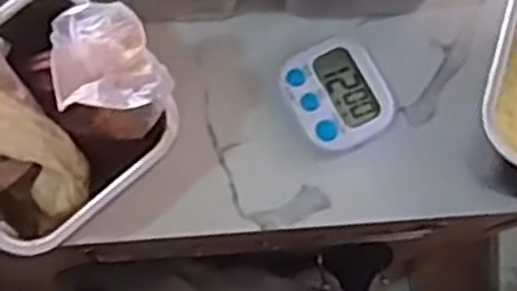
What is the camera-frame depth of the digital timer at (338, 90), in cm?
55.7
